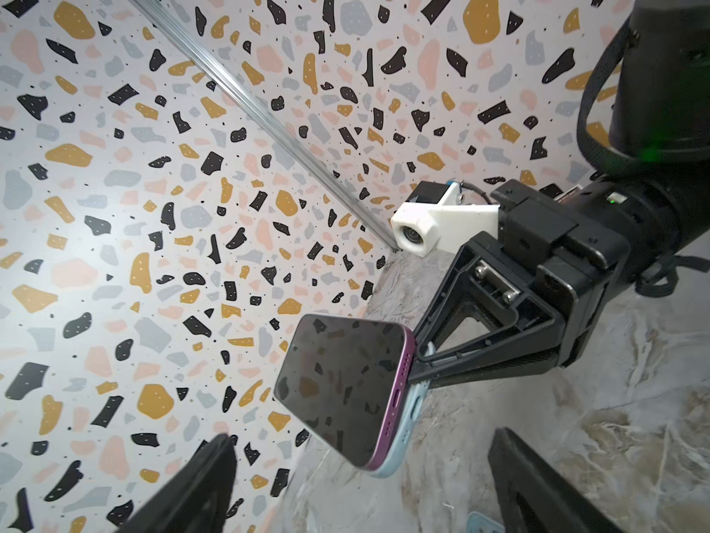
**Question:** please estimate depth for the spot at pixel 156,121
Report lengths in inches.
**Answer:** 26.3 inches from the camera.

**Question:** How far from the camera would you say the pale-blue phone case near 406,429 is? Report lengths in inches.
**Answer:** About 5.8 inches.

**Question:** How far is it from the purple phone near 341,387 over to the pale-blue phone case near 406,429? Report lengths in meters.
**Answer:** 0.043 meters or so.

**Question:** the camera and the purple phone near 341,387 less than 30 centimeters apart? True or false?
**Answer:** True.

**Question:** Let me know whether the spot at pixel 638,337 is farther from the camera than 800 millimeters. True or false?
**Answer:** False.

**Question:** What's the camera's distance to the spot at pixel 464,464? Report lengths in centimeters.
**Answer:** Roughly 39.1 centimeters.

